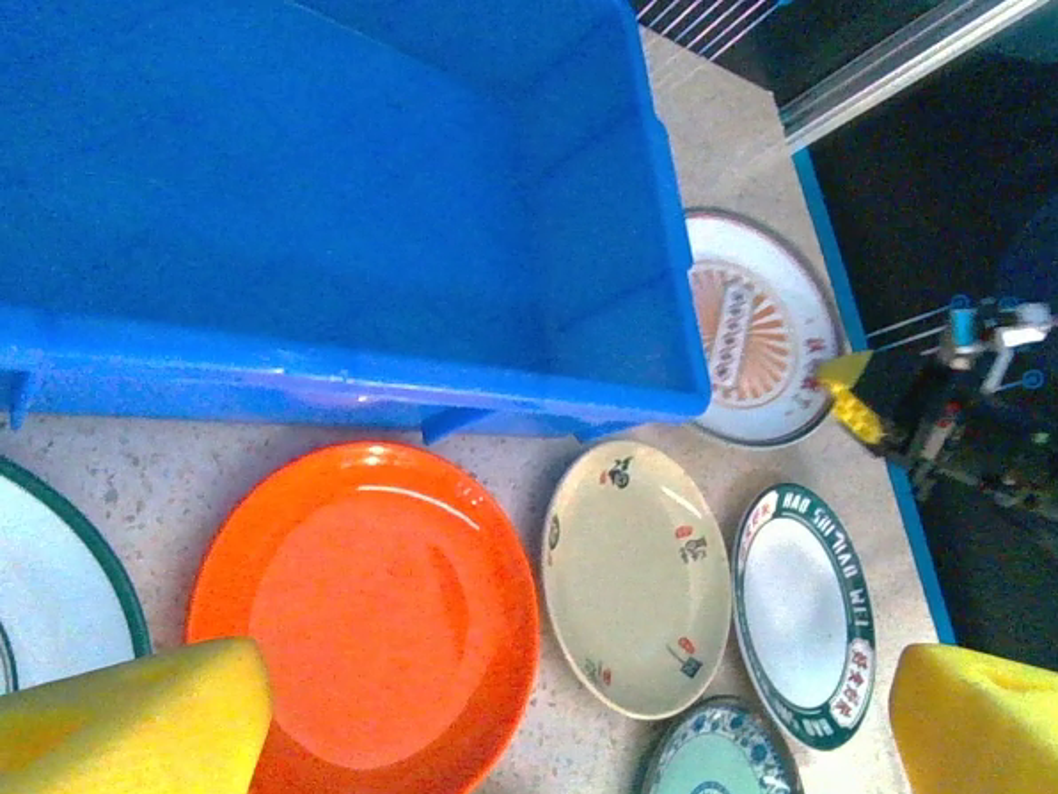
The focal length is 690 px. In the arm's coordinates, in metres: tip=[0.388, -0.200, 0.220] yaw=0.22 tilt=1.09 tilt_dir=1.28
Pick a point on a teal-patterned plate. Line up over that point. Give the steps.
Teal-patterned plate: pixel (719, 789)
Where the gripper would land: (169, 701)
Gap right in the picture ≈ 0.299 m
Gap up in the picture ≈ -0.039 m
Picture right, in the arm's axes = (cos(yaw), sin(yaw)) = (cos(0.22), sin(0.22)) = (0.976, 0.218)
Picture up, in the arm's axes = (-sin(yaw), cos(yaw)) = (-0.218, 0.976)
Move = gap right * picture right + gap up * picture up = 0.299 * (0.976, 0.218) + (-0.039) * (-0.218, 0.976) = (0.300, 0.027) m
Goal = tip + move = (0.388, -0.200) + (0.300, 0.027) = (0.688, -0.173) m
Distance to move = sqrt(0.300^2 + 0.027^2) = 0.301 m
Lined up before moving (within 0.02 m)? 0.301 >= 0.02, so no
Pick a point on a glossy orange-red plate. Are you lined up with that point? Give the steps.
Glossy orange-red plate: pixel (364, 629)
Where the gripper would land: (169, 701)
Gap right in the picture ≈ 0.067 m
Gap up in the picture ≈ 0.030 m
Picture right, in the arm's axes = (cos(yaw), sin(yaw)) = (cos(0.22), sin(0.22)) = (0.976, 0.218)
Picture up, in the arm's axes = (-sin(yaw), cos(yaw)) = (-0.218, 0.976)
Move = gap right * picture right + gap up * picture up = 0.067 * (0.976, 0.218) + 0.030 * (-0.218, 0.976) = (0.059, 0.044) m
Goal = tip + move = (0.388, -0.200) + (0.059, 0.044) = (0.447, -0.156) m
Distance to move = sqrt(0.059^2 + 0.044^2) = 0.074 m
Lined up (within 0.02 m)? 0.074 >= 0.02, so no
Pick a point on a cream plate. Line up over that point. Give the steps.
Cream plate: pixel (638, 576)
Where the gripper would land: (169, 701)
Gap right in the picture ≈ 0.234 m
Gap up in the picture ≈ 0.075 m
Picture right, in the arm's axes = (cos(yaw), sin(yaw)) = (cos(0.22), sin(0.22)) = (0.976, 0.218)
Picture up, in the arm's axes = (-sin(yaw), cos(yaw)) = (-0.218, 0.976)
Move = gap right * picture right + gap up * picture up = 0.234 * (0.976, 0.218) + 0.075 * (-0.218, 0.976) = (0.212, 0.124) m
Goal = tip + move = (0.388, -0.200) + (0.212, 0.124) = (0.600, -0.076) m
Distance to move = sqrt(0.212^2 + 0.124^2) = 0.246 m
Lined up before moving (within 0.02 m)? 0.246 >= 0.02, so no
